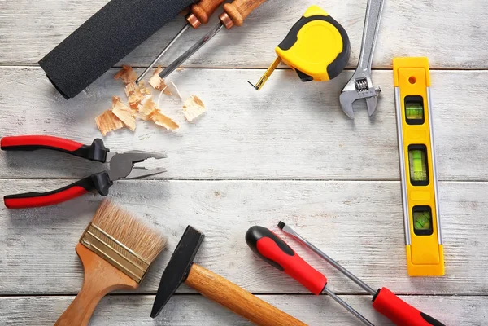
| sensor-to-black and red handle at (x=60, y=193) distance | 0.836 meters |
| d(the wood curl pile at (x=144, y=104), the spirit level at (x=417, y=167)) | 0.302 meters |
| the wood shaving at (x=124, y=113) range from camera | 0.876 meters |
